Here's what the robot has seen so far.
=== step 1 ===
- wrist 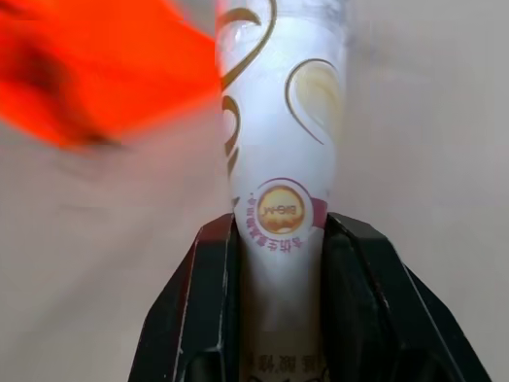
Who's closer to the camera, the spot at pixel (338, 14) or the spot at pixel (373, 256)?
the spot at pixel (373, 256)
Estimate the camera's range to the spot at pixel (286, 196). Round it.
3 inches
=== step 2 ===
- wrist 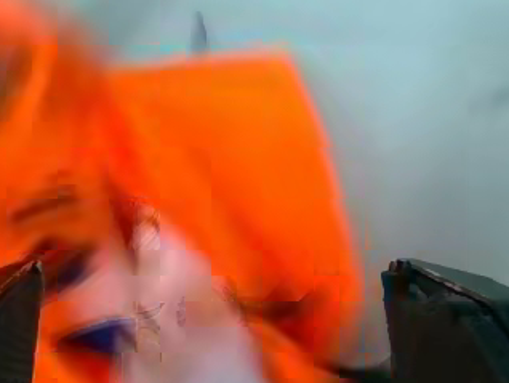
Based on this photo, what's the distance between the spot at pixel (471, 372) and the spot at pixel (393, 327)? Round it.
1 inch
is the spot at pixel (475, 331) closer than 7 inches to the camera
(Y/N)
Y
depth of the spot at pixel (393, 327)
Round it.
4 inches
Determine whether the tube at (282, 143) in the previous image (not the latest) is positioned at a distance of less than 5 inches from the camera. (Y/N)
Y
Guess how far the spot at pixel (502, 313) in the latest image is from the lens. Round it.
3 inches
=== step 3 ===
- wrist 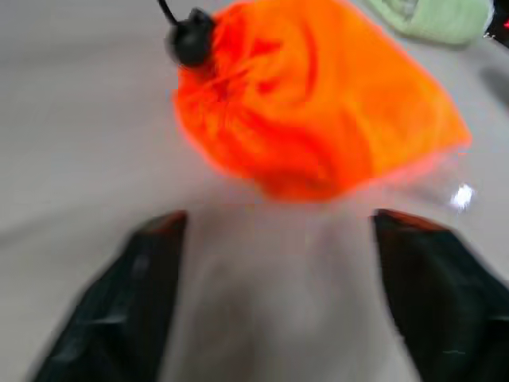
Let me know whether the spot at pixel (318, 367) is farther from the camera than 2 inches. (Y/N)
Y
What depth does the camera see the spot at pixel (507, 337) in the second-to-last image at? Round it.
3 inches
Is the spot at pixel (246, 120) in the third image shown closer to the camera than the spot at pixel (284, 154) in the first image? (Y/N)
N
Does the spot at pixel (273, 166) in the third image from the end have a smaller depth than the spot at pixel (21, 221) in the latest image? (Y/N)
Y
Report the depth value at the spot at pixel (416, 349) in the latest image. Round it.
3 inches
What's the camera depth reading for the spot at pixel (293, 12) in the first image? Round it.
3 inches
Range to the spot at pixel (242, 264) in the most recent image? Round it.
5 inches
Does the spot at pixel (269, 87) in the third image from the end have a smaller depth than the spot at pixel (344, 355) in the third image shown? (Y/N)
Y
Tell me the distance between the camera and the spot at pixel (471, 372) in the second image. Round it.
3 inches
